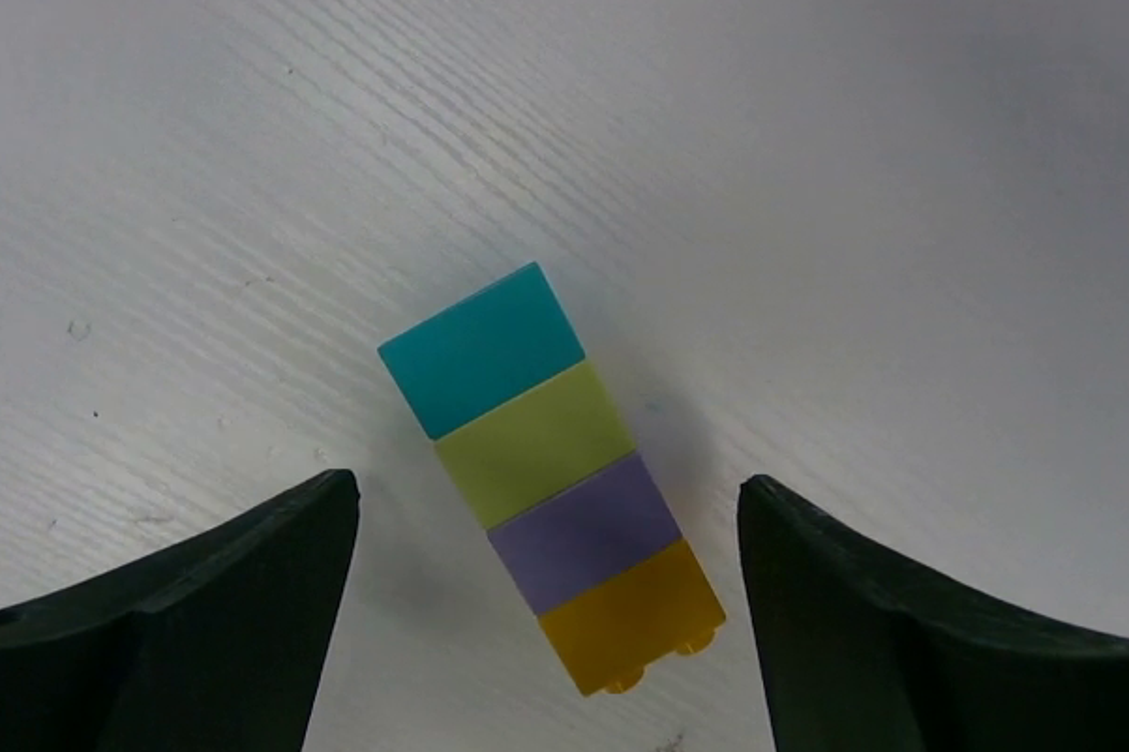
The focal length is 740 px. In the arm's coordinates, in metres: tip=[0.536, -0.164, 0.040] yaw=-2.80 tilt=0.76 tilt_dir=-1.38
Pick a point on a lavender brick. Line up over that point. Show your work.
Lavender brick: pixel (610, 520)
Where the gripper would land: (541, 488)
Error right in the picture ≈ 0.010 m
Error up in the picture ≈ -0.001 m
Picture right, in the arm's axes = (cos(yaw), sin(yaw)) = (cos(-2.80), sin(-2.80)) = (-0.942, -0.335)
Picture up, in the arm's axes = (-sin(yaw), cos(yaw)) = (0.335, -0.942)
Move = error right × picture right + error up × picture up = 0.010 × (-0.942, -0.335) + (-0.001) × (0.335, -0.942) = (-0.010, -0.002) m
Goal = tip + move = (0.536, -0.164) + (-0.010, -0.002) = (0.526, -0.166) m
Length of the move = √((-0.010)² + (-0.002)²) = 0.010 m
Already lined up (within 0.02 m)? 0.010 < 0.02, so yes
